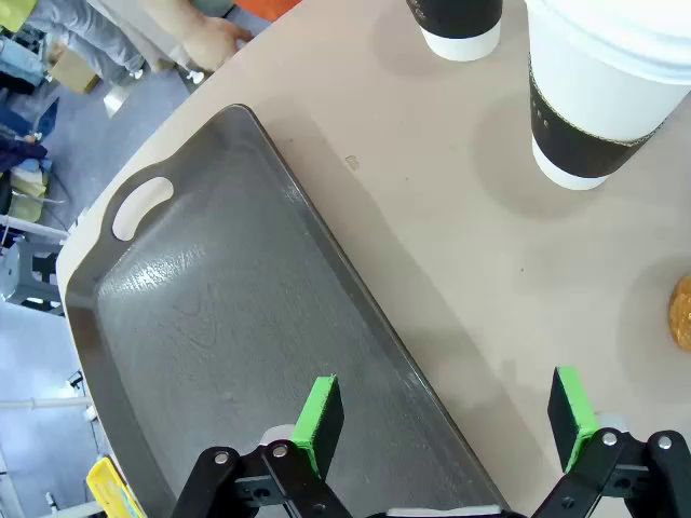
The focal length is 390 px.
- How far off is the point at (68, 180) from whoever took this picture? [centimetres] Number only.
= 198.7
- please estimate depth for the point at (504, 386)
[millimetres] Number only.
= 220
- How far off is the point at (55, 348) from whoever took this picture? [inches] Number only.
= 71.1
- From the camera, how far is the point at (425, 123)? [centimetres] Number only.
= 26.1
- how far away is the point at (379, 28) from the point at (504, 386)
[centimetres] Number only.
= 29.0
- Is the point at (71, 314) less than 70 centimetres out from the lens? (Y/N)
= Y.
